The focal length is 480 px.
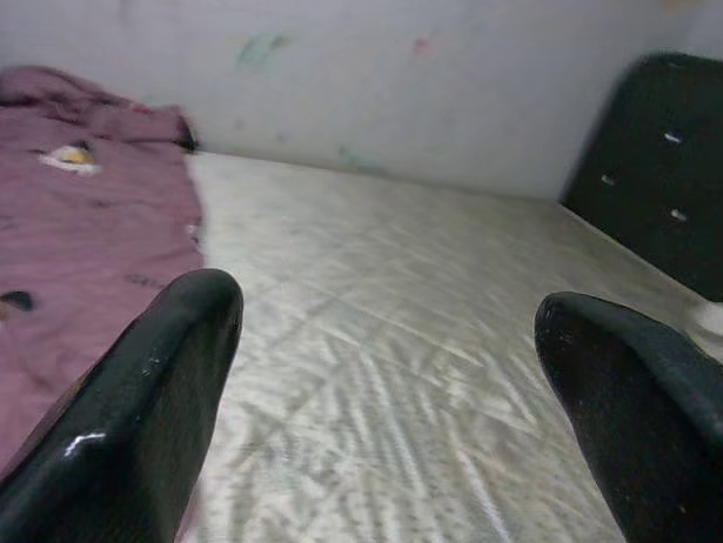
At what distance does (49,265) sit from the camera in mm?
670

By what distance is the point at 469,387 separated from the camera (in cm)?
70.7

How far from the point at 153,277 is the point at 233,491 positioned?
0.36 metres

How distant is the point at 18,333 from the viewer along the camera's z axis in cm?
54.5

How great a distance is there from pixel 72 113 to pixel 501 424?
1.08m

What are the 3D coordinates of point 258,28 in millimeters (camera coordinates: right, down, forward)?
(-259, -608, 1190)

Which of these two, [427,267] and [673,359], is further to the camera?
[427,267]

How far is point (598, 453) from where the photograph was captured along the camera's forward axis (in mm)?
79

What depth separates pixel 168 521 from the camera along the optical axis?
0.07 meters

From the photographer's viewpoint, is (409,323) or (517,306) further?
(517,306)

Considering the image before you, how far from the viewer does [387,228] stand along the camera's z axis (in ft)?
3.75

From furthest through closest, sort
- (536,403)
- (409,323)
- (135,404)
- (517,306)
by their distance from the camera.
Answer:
(517,306) → (409,323) → (536,403) → (135,404)

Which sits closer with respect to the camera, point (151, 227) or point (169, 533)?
point (169, 533)

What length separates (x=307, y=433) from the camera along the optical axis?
56.1 cm

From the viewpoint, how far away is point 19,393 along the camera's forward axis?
47.6cm

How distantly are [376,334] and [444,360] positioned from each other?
0.11 m

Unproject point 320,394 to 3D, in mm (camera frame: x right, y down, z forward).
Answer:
(-54, 160, 621)

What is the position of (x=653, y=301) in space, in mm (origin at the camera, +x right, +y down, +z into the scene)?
(741, 77, 1206)

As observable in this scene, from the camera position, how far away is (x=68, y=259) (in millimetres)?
691

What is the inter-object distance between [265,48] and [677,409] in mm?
1329

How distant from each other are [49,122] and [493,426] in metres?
1.04

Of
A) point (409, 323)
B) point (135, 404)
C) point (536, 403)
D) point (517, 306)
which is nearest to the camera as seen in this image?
point (135, 404)

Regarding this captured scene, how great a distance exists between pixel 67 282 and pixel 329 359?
1.224 ft
